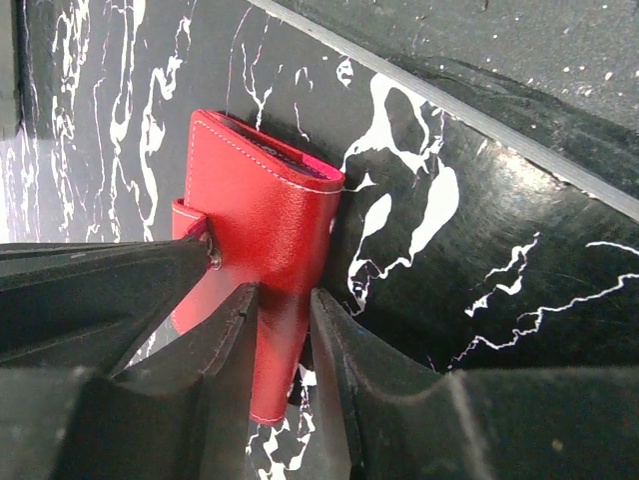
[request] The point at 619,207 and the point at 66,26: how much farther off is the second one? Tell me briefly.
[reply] Around 182mm, I think.
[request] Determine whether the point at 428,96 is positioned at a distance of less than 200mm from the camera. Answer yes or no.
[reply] yes
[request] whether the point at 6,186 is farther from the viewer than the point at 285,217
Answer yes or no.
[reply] yes
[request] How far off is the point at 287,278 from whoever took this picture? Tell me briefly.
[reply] It's roughly 139mm from the lens.
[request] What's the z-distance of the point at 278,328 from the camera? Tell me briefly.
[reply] Maybe 150mm.
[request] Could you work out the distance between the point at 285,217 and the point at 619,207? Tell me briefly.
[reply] Straight line: 81mm.
